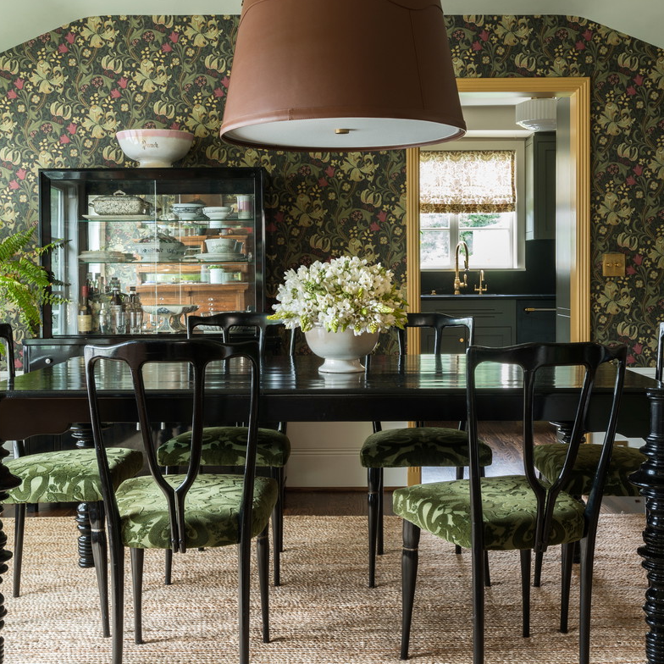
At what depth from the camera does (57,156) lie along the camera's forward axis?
462 centimetres

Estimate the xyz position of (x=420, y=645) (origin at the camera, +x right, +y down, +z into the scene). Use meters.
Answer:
(0.26, 0.94, 2.52)

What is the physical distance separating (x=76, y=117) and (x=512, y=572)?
3251 millimetres

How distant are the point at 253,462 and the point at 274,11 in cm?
121

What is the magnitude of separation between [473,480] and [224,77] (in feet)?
10.4

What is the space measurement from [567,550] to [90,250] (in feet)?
9.90

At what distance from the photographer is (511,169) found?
8.01 m

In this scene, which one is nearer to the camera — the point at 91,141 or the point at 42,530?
the point at 42,530

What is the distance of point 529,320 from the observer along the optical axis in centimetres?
749

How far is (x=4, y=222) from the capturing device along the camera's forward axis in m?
4.63

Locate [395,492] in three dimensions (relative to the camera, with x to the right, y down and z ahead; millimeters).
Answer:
(188, 470, 2476)

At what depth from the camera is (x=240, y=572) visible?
7.15ft

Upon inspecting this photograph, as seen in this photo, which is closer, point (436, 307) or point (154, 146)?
point (154, 146)

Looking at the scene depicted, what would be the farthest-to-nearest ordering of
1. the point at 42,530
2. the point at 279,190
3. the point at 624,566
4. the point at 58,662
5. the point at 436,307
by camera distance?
the point at 436,307, the point at 279,190, the point at 42,530, the point at 624,566, the point at 58,662

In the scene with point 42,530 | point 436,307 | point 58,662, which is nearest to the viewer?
point 58,662

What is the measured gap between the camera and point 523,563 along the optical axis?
2555 millimetres

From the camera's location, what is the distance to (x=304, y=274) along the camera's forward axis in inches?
109

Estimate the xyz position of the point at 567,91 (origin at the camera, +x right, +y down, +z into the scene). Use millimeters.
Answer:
(1275, -1303, 4541)

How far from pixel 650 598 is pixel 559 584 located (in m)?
0.81

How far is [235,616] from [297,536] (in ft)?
3.03

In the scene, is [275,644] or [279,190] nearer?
[275,644]

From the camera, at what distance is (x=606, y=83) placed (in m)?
4.52

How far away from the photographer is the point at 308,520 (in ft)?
12.9
